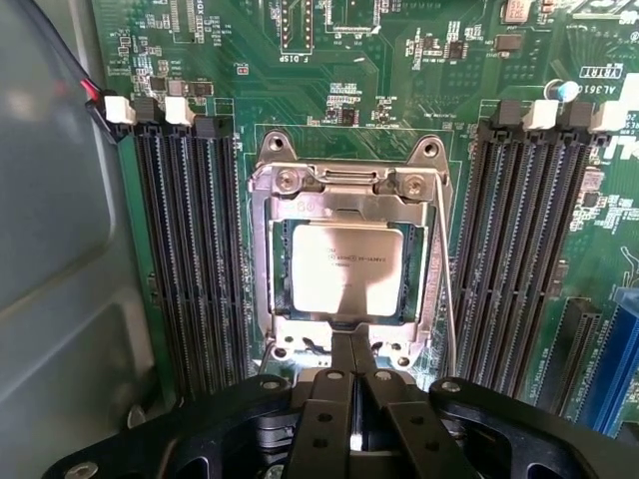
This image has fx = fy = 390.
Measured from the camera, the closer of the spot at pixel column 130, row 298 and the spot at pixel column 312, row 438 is the spot at pixel column 312, row 438.
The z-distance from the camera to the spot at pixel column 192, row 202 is 15.7 centimeters.
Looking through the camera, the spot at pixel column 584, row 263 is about 15.4 centimeters away.
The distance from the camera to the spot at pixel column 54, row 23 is 12.3 centimeters.
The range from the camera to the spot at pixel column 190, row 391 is 19.7 centimeters.
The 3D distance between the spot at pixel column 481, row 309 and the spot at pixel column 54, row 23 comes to 18.3 centimeters.
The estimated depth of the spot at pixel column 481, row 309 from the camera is 16.2 centimeters.
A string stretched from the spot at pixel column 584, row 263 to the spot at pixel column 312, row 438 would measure 13.4 centimeters.
